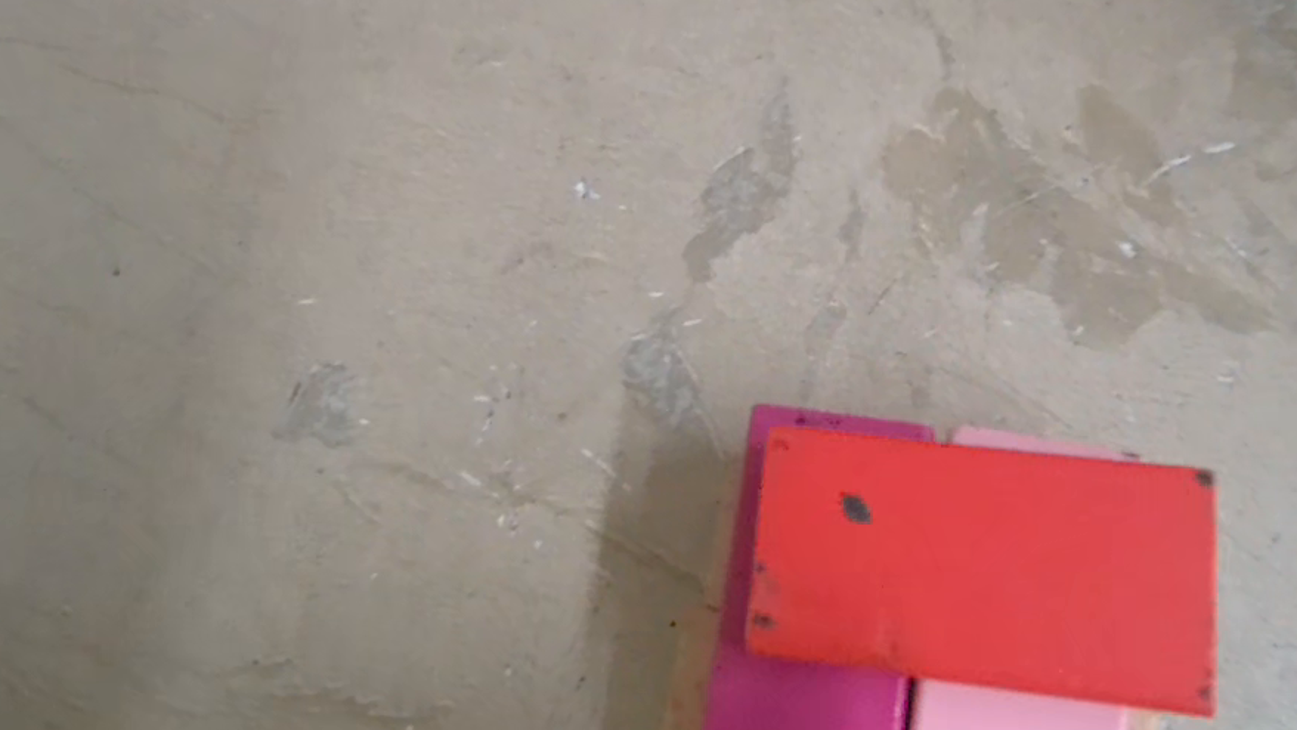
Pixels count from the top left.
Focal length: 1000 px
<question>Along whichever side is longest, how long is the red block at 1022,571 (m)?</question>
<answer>about 0.059 metres</answer>
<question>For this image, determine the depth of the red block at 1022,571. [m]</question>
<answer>about 0.130 metres</answer>
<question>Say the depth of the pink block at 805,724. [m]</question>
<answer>about 0.142 metres</answer>
